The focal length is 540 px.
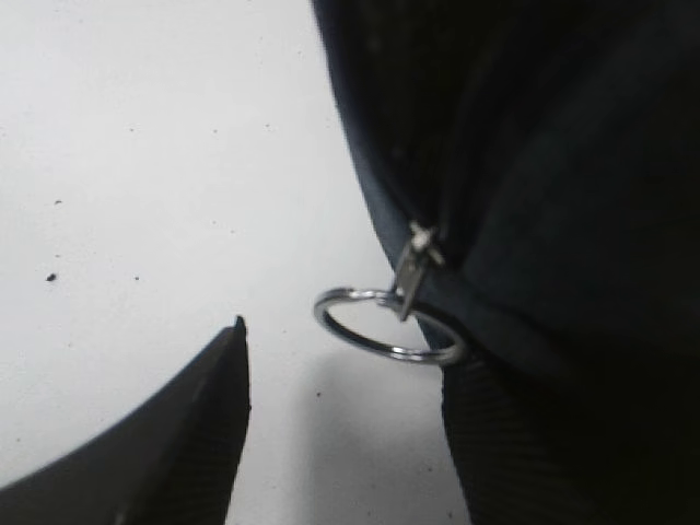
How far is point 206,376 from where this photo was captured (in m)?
0.09

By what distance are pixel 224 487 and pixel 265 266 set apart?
9.3 centimetres

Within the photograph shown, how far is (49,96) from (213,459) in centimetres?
20.5

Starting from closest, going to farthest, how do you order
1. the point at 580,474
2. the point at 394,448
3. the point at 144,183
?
the point at 580,474 < the point at 394,448 < the point at 144,183

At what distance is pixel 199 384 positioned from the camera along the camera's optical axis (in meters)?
0.09

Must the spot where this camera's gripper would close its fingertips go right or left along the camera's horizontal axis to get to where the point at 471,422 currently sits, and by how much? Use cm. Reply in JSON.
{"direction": "right", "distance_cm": 2.3}

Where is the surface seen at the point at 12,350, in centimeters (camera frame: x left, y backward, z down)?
(11.3, -18.1, 3.6)

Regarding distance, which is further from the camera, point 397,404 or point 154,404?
point 397,404

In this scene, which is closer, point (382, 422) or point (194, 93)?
point (382, 422)

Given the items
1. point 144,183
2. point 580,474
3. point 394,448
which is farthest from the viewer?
point 144,183

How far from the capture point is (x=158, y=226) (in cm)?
19.7

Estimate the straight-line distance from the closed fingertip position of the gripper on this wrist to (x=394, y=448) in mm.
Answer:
48

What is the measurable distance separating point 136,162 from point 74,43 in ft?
0.27

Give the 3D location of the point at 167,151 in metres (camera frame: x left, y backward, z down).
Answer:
(0.073, -0.213, -0.036)

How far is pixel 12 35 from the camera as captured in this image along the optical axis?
25.6 centimetres

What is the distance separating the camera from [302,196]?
0.20 metres

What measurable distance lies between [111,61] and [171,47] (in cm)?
2.7

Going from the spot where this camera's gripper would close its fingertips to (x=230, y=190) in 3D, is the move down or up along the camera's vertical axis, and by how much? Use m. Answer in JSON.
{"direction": "up", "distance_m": 0.045}

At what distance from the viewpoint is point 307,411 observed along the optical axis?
0.16m

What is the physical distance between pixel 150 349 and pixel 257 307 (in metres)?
0.04

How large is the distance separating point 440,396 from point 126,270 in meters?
0.12

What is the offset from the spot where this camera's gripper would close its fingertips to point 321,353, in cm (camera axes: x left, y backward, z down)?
(0.9, -4.7, 0.9)

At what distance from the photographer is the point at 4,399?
0.17m

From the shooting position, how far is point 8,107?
23.4cm

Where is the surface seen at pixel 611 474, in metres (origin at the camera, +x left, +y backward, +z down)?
(-0.031, -0.065, 0.028)

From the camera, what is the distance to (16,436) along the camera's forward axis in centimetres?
16.7

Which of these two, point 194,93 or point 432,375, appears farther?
point 194,93
